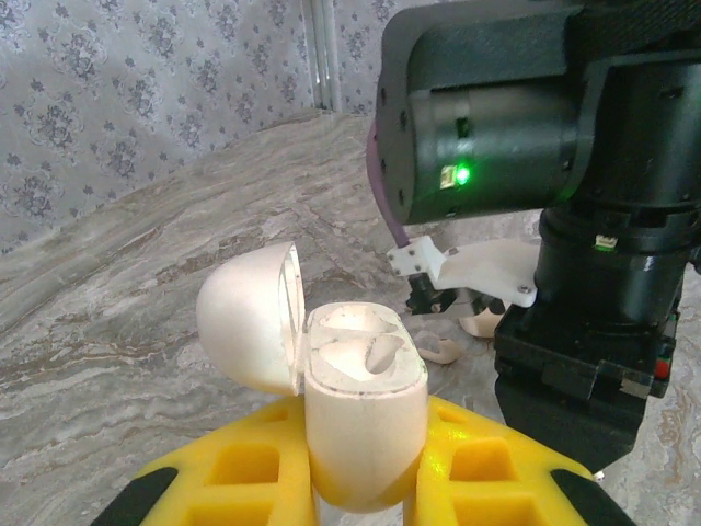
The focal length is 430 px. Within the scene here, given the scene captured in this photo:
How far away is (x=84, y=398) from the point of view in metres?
0.310

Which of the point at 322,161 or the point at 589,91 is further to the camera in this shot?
the point at 322,161

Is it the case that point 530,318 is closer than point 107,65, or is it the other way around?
point 530,318

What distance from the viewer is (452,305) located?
0.766 ft

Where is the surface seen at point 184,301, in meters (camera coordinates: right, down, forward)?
(-0.155, 0.035, 0.389)

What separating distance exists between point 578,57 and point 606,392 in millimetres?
135

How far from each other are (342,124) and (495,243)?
54.3cm

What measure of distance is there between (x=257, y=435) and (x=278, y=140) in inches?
26.16

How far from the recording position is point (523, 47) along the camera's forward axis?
0.124 m

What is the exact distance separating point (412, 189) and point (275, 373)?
8.5 cm

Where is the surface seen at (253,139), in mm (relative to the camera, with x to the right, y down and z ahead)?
(-166, -202, 698)

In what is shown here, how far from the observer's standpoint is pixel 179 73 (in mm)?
612

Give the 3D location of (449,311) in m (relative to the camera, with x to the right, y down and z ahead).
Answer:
(0.051, 0.026, 0.236)

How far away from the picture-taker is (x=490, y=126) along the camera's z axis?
0.128 m

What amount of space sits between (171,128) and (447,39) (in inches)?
23.67

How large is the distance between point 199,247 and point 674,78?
421 millimetres

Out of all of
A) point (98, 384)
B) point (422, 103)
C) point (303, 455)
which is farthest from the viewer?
point (98, 384)

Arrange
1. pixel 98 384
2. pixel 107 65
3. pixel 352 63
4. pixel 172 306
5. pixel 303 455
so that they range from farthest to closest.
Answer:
pixel 352 63, pixel 107 65, pixel 172 306, pixel 98 384, pixel 303 455

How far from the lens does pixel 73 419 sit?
29.6cm

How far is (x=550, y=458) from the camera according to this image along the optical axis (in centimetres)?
6.3

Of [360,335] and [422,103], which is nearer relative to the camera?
[360,335]

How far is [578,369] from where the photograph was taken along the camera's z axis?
0.170m

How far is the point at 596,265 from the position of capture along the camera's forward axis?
0.171 meters
